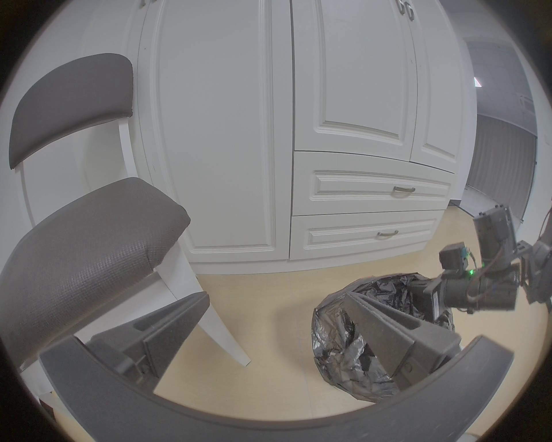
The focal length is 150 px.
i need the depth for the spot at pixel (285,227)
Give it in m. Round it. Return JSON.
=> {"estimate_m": 0.46}
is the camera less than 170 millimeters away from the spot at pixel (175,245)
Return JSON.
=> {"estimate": true}
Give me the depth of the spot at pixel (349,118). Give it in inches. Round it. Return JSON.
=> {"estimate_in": 12}
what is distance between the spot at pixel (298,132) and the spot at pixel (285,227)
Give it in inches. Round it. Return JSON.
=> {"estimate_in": 11}
